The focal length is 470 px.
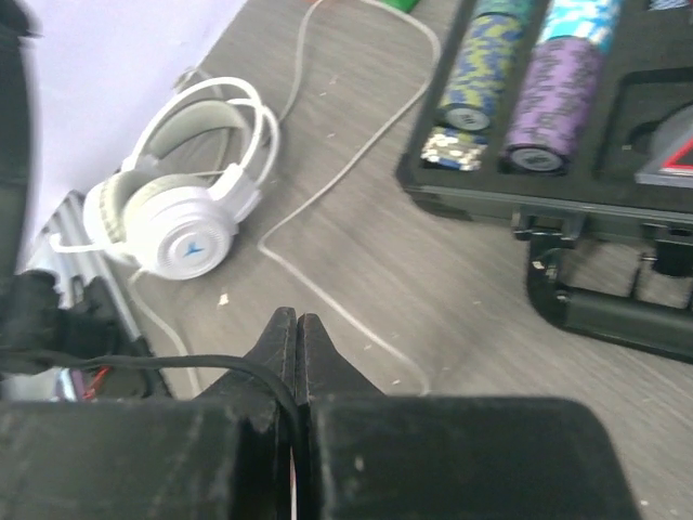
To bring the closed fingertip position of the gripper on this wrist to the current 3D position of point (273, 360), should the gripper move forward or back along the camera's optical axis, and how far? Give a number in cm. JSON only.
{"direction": "back", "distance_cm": 5.0}

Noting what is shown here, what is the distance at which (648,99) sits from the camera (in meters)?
0.27

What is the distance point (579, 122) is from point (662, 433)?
0.561ft

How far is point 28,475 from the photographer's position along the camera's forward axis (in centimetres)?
2.9

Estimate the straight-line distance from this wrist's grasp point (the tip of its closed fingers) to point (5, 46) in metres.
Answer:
0.14

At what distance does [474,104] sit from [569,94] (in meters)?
0.05

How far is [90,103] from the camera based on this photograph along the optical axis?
645mm

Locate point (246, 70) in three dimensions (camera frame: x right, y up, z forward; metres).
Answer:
(-0.121, 0.228, 0.559)

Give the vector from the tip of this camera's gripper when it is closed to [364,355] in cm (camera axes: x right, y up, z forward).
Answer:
(2.9, -5.2, 20.5)

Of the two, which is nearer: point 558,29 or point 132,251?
point 558,29

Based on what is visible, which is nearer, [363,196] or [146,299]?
[363,196]

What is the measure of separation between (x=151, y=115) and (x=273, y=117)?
0.33m

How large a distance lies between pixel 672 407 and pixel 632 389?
1.9cm

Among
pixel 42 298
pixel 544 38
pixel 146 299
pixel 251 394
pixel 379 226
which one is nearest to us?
pixel 251 394

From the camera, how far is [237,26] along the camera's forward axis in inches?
23.84

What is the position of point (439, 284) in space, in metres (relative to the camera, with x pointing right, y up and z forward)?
(0.066, -0.018, 0.343)

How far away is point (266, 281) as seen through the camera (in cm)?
42.8

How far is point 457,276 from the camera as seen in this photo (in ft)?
1.11

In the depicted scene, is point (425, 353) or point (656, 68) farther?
point (425, 353)

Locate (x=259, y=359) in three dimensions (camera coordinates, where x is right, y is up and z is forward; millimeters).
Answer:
(-19, -21, 99)

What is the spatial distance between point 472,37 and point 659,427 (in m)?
0.26

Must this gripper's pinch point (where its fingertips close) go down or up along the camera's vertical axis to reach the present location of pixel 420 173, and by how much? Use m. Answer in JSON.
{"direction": "up", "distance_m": 0.078}

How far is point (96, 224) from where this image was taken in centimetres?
42.8

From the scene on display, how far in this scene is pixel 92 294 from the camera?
21.85 inches

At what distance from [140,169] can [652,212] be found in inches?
18.16

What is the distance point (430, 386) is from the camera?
0.32 m

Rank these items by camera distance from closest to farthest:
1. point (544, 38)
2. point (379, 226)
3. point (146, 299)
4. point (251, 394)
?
point (251, 394), point (544, 38), point (379, 226), point (146, 299)
